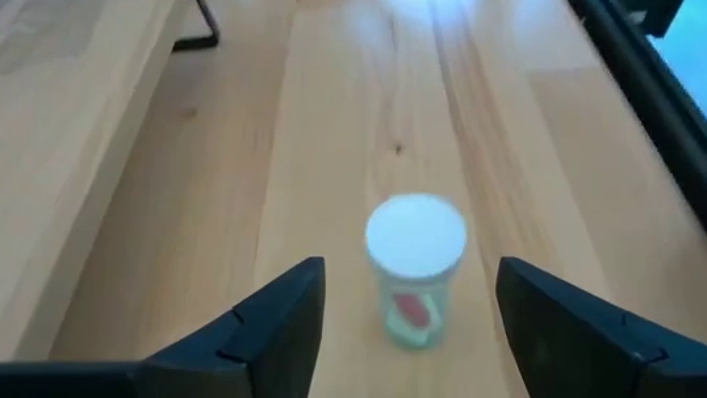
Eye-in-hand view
pixel (8, 172) depth: 17 centimetres
pixel (149, 46) range from camera: 21 centimetres
pixel (271, 62) depth (from camera): 27 centimetres
